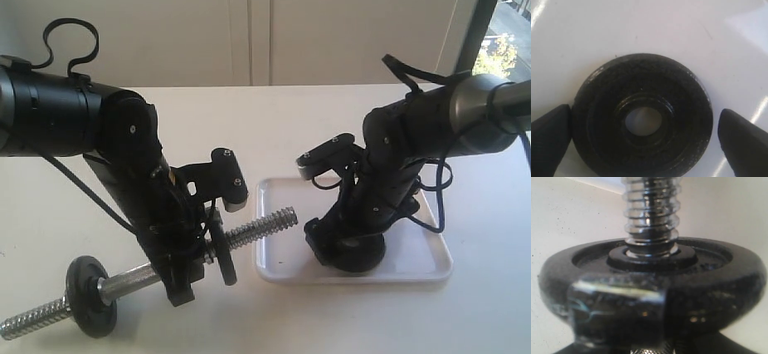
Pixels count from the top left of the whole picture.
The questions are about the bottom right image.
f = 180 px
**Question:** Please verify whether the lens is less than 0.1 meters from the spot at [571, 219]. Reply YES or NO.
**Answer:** NO

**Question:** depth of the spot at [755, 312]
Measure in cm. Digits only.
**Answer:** 16.8

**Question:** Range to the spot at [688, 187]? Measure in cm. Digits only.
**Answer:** 15.9

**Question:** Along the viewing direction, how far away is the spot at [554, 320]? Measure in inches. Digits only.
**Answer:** 7.4

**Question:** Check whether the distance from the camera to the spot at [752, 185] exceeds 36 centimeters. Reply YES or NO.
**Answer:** NO

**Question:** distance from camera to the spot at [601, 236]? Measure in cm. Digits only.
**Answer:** 17.4

